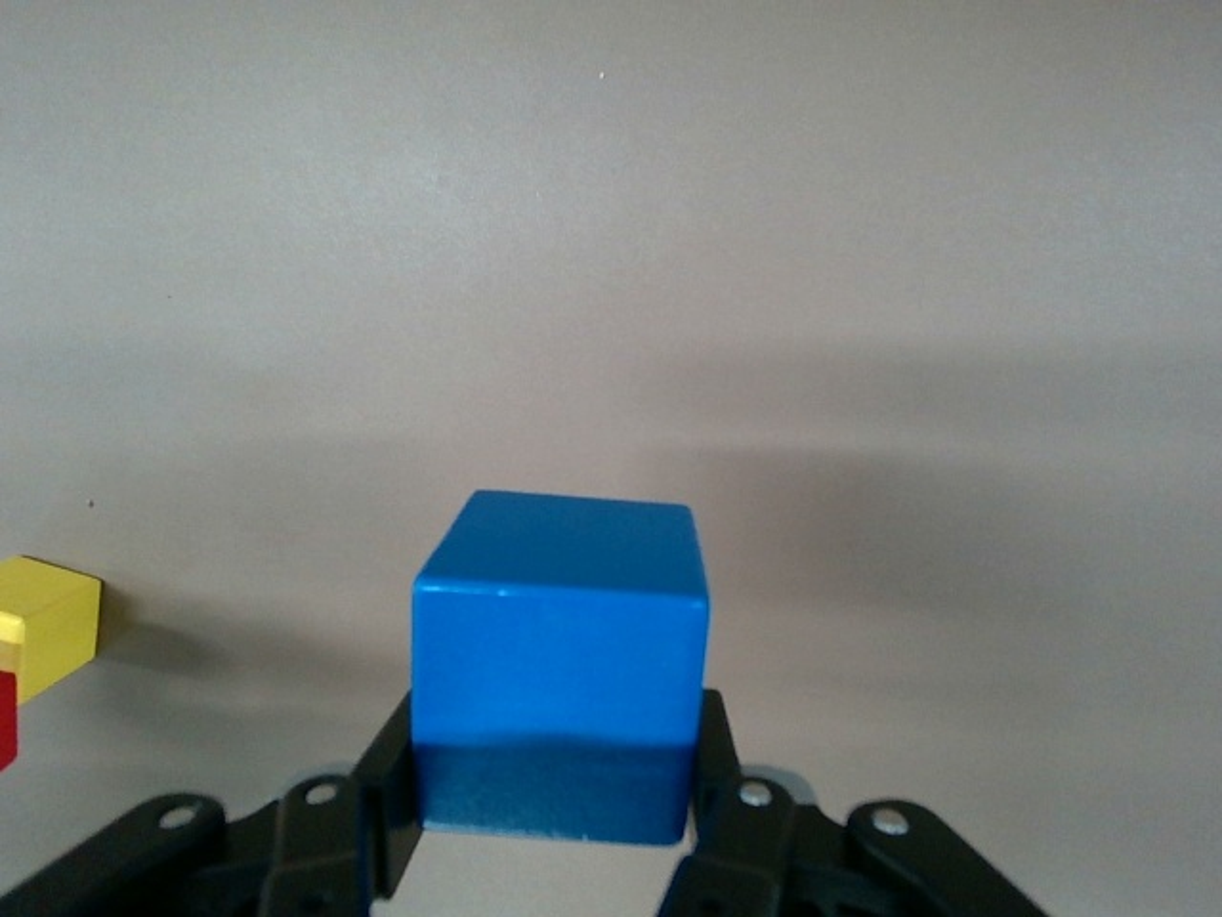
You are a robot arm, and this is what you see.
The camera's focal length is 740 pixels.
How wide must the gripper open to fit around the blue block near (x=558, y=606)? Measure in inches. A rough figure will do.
~2 in

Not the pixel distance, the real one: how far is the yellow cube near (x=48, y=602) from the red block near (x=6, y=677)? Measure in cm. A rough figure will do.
~4 cm

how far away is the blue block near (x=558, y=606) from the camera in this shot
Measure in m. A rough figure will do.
~0.13 m

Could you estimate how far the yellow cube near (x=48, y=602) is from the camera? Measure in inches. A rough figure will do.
~14 in

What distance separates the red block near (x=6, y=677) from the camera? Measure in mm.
~344 mm

